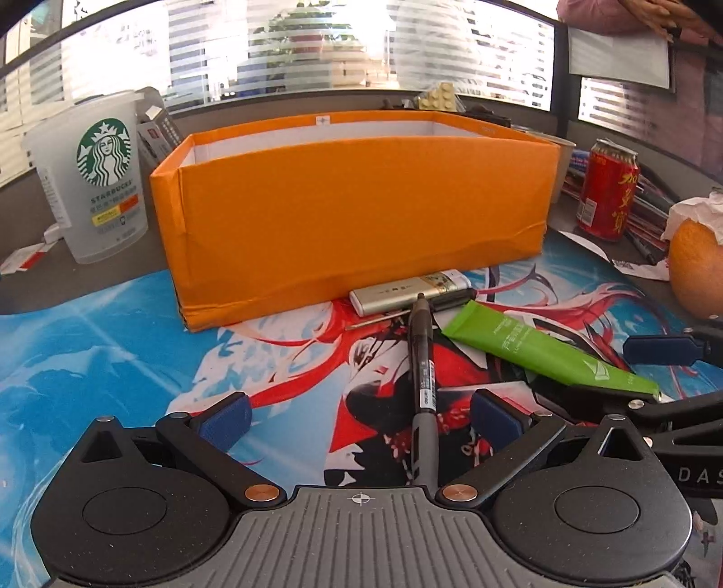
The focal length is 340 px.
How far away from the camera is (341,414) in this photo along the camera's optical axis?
0.511ft

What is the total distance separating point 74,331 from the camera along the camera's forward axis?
7.83 inches

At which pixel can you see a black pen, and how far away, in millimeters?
(423, 385), 153 millimeters

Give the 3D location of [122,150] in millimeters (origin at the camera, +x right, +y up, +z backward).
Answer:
(-259, 174, -264)

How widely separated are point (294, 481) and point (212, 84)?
51.1 cm

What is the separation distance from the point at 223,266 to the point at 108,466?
0.459 feet

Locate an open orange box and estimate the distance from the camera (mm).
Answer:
[353,217], 190 mm

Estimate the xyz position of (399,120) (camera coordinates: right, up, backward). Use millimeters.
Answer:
(43, 225, -350)

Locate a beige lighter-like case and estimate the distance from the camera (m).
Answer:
(407, 292), 0.216 m

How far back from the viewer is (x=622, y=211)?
0.938 ft

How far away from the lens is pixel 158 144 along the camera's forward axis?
0.324 metres

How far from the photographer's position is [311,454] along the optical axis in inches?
5.44

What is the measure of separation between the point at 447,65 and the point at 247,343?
1.809 feet

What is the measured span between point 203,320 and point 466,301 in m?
0.171

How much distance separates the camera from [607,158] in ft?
0.869

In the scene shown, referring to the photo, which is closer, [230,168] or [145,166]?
[230,168]

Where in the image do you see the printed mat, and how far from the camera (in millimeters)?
[113,353], 183 millimeters

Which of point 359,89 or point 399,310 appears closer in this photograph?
point 399,310

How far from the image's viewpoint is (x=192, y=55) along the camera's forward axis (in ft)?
1.102

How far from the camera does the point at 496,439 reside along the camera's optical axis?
111 mm

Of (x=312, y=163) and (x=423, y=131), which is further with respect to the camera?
(x=423, y=131)
